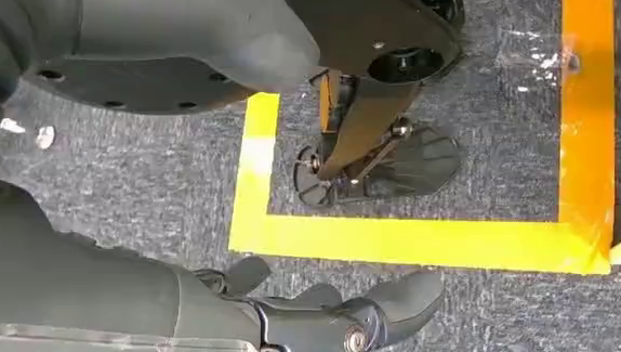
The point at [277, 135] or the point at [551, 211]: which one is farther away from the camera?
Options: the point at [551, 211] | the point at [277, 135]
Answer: the point at [277, 135]
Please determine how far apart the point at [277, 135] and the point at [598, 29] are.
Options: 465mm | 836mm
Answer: 465mm
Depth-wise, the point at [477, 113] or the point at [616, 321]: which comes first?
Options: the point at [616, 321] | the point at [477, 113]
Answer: the point at [616, 321]
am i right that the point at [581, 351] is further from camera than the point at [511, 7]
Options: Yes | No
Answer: No
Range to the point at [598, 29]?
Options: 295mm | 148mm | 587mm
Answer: 587mm
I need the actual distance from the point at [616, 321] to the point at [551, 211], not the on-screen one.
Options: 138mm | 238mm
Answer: 138mm
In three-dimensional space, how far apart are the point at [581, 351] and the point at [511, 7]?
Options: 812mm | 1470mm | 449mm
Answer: 449mm
